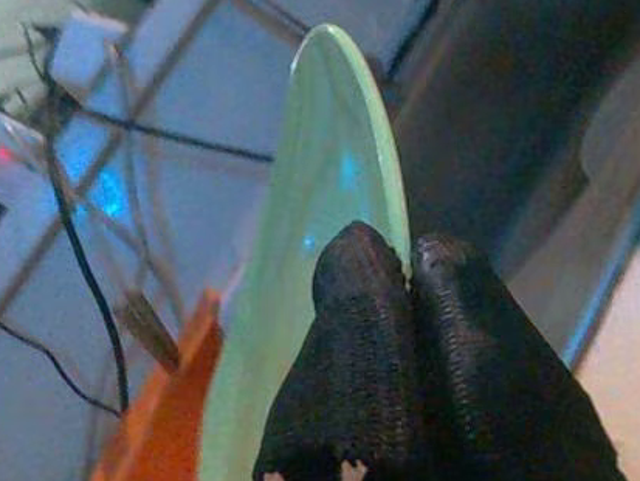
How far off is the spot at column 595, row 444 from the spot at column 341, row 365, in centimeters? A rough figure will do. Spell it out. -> Three centimetres
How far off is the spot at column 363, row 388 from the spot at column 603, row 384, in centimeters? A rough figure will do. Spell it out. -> Twelve centimetres
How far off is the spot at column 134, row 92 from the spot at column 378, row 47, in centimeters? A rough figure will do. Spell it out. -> Twenty-five centimetres
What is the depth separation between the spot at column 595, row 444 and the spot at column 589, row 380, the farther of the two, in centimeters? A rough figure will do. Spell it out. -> Ten centimetres
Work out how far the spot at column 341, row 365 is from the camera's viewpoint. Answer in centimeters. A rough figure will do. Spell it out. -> Seven centimetres
